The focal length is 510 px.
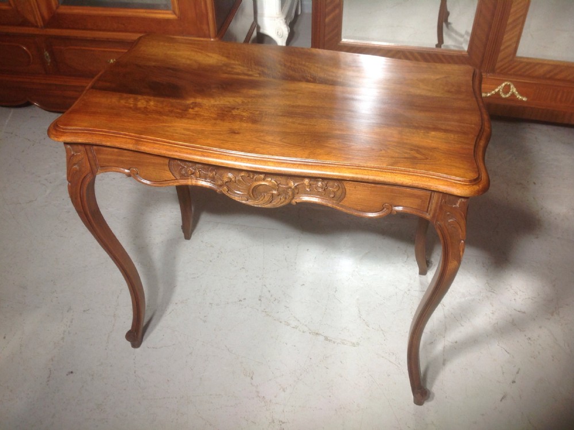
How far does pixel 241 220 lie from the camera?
2022 mm

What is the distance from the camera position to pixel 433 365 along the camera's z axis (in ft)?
5.11

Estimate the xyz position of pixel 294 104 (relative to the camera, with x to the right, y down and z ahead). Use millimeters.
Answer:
(18, -274, 1268)

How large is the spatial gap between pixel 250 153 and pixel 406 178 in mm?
331

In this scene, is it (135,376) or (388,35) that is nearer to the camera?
(135,376)

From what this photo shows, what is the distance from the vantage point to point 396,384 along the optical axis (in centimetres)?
151

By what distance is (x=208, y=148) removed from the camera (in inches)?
43.9

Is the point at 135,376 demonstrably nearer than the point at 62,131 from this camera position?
No

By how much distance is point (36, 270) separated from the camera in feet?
6.05

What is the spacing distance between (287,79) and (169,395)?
96 centimetres

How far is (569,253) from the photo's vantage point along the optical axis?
6.17ft

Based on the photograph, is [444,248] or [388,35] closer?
[444,248]

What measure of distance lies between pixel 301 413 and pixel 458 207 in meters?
0.75

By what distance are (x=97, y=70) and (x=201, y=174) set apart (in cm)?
146

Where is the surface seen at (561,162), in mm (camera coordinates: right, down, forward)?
(1232, -238, 2294)

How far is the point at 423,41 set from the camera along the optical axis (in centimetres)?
240

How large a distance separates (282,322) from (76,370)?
2.10 ft

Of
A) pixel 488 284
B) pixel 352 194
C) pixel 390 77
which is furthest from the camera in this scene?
pixel 488 284

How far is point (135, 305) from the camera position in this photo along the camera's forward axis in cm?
153

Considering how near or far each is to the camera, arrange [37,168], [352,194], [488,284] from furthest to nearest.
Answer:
[37,168]
[488,284]
[352,194]

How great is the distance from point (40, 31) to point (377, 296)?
1.87 meters

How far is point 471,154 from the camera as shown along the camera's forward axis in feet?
3.61

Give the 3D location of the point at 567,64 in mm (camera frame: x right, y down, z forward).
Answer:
(1239, -667, 2260)
